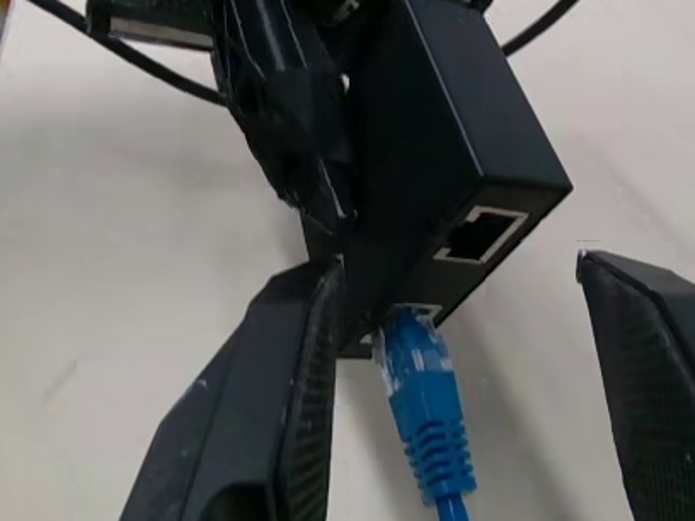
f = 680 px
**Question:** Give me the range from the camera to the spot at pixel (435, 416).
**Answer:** 12.6 centimeters

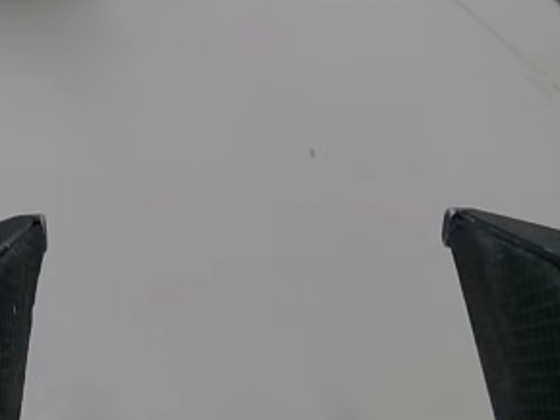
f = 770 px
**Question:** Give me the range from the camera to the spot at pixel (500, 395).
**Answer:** 9.4 centimeters

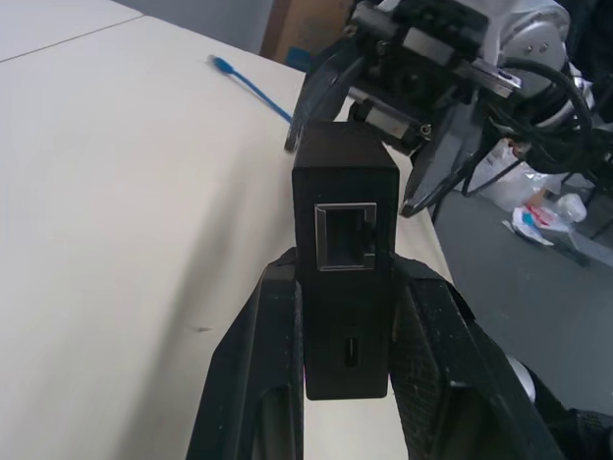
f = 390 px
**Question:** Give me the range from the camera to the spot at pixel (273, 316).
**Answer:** 7.0 centimeters

